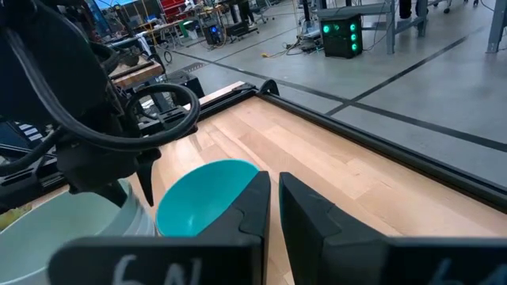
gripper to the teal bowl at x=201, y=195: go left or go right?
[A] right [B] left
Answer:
B
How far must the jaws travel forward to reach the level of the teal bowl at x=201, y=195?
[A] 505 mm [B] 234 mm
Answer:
B
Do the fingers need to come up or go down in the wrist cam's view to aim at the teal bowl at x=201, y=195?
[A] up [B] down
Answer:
B
